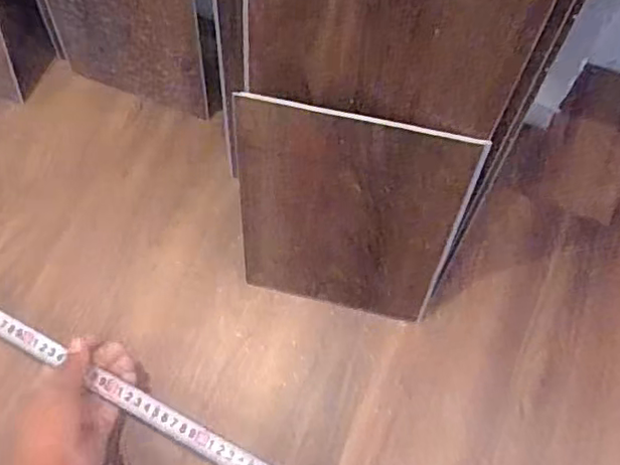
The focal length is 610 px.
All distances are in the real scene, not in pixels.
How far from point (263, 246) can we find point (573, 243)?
0.339m

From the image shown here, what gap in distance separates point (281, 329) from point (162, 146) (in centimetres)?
25.9

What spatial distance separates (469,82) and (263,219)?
233mm

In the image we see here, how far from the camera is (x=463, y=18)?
14.34 inches

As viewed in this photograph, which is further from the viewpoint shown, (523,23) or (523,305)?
(523,305)

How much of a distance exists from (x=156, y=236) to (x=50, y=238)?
116mm

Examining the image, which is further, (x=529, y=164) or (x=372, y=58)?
(x=529, y=164)

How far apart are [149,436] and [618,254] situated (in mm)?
528

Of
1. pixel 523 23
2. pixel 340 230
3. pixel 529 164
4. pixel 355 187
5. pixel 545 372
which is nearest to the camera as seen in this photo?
pixel 523 23

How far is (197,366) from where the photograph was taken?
62.8cm

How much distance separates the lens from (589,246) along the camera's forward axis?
0.665 m

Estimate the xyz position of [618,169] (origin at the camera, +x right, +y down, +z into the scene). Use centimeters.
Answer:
(34.8, -7.1, 69.1)

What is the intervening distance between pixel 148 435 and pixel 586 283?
1.562 ft

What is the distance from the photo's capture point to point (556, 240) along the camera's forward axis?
0.664m

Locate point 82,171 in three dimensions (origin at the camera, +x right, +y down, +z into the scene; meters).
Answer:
(-0.262, -0.070, 0.706)

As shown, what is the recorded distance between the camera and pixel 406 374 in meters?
0.621

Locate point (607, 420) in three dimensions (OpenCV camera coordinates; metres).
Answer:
(0.293, 0.185, 0.599)

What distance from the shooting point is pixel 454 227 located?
0.504m

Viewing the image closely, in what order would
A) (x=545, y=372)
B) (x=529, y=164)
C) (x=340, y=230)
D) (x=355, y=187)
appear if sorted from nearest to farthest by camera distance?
(x=355, y=187)
(x=340, y=230)
(x=545, y=372)
(x=529, y=164)

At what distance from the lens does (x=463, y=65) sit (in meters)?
0.389

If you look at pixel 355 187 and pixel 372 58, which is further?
pixel 355 187

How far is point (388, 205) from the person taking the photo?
0.505 metres

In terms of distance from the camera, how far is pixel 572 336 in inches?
24.75
